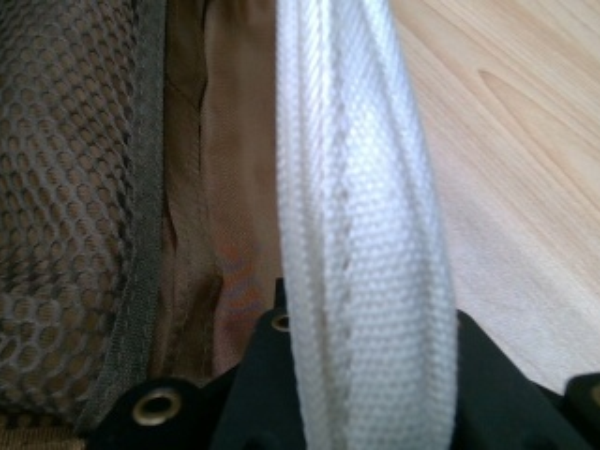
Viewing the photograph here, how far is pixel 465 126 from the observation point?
0.167m

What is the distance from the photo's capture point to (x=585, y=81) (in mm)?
170

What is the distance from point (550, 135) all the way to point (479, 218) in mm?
48

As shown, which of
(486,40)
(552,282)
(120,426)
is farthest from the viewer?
(486,40)

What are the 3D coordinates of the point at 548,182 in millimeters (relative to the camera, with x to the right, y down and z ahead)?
(96, -16, 156)

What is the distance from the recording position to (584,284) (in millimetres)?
142

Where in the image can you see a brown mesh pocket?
(21,216)

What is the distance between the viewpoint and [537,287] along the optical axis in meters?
0.143

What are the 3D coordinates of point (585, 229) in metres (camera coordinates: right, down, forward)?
(0.106, 0.002, 0.149)

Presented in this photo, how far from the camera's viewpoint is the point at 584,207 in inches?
5.97

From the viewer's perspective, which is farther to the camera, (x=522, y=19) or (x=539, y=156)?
(x=522, y=19)

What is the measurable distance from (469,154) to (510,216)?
2.9 cm

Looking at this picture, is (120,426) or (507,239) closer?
(120,426)

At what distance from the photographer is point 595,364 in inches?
5.23

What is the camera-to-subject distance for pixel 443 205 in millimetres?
156

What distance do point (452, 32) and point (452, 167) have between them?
0.069 m

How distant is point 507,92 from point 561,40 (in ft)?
0.127

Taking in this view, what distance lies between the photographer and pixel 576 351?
135 millimetres
